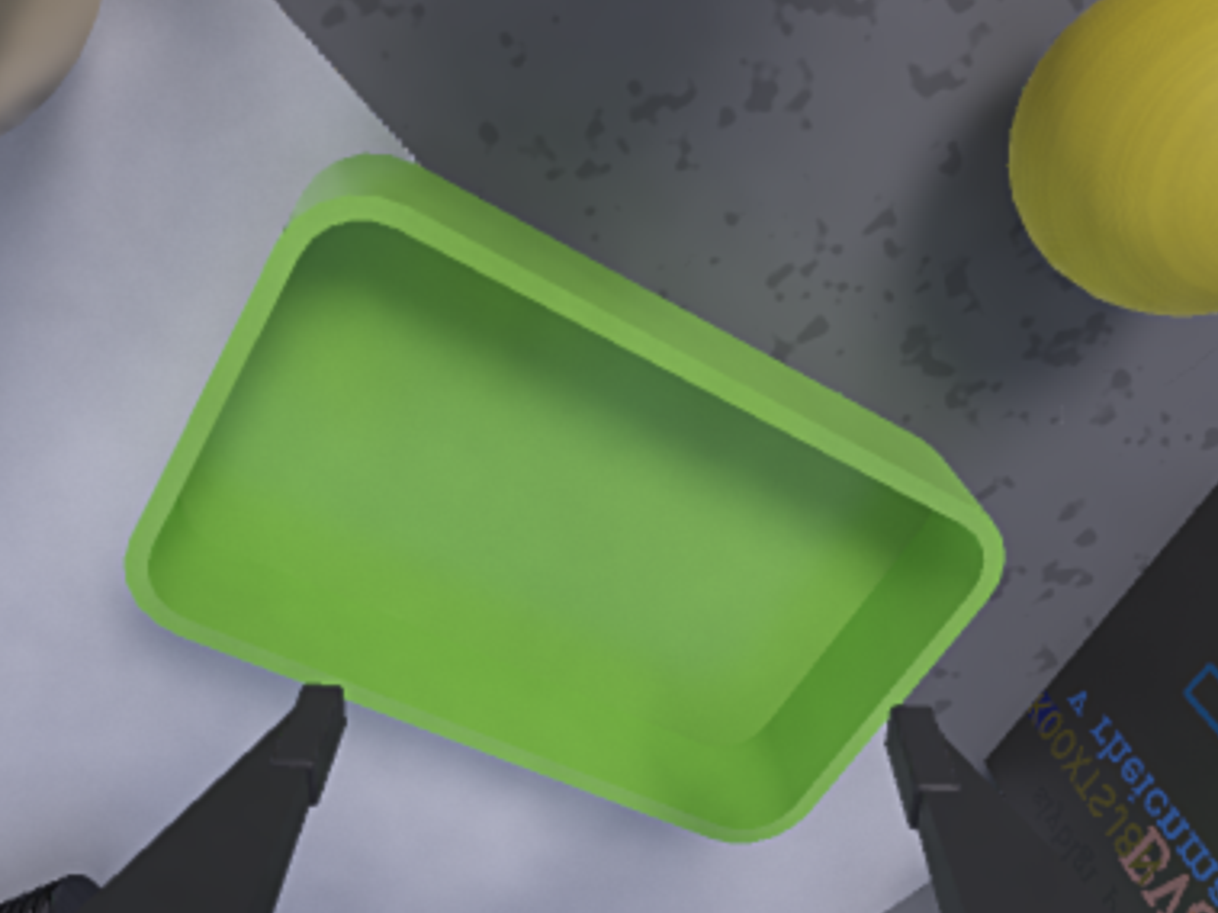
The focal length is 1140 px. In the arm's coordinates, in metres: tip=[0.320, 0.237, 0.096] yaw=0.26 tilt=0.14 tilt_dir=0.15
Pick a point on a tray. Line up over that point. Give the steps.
Tray: at (554, 515)
Where the gripper would land: (581, 522)
Error right in the image: about -0.005 m
Error up in the image: about 0.001 m
Image right, in the arm's axes = (cos(yaw), sin(yaw)) = (cos(0.26), sin(0.26)) = (0.966, 0.257)
Image up, in the arm's axes = (-sin(yaw), cos(yaw)) = (-0.257, 0.966)
Move = error right * image right + error up * image up = -0.005 * (0.966, 0.257) + 0.001 * (-0.257, 0.966) = (-0.005, 0.000) m
Target = tip + move = (0.320, 0.237) + (-0.005, 0.000) = (0.315, 0.237) m
Length of the move = sqrt((-0.005)^2 + 0.000^2) = 0.005 m
Already lined up (within 0.02 m)? 0.005 < 0.02, so yes
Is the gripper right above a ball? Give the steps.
Ball: at (1203, 139)
Where the gripper would land: (581, 522)
Error right in the image: about 0.079 m
Error up in the image: about 0.082 m
Image right, in the arm's axes = (cos(yaw), sin(yaw)) = (cos(0.26), sin(0.26)) = (0.966, 0.257)
Image up, in the arm's axes = (-sin(yaw), cos(yaw)) = (-0.257, 0.966)
Move = error right * image right + error up * image up = 0.079 * (0.966, 0.257) + 0.082 * (-0.257, 0.966) = (0.055, 0.100) m
Target = tip + move = (0.320, 0.237) + (0.055, 0.100) = (0.375, 0.337) m
Length of the move = sqrt(0.055^2 + 0.100^2) = 0.114 m
Lined up (within 0.02 m)? 0.114 >= 0.02, so no
